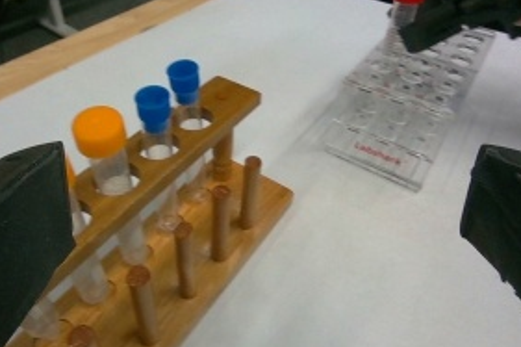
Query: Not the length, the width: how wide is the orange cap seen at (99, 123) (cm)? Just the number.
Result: 2.0
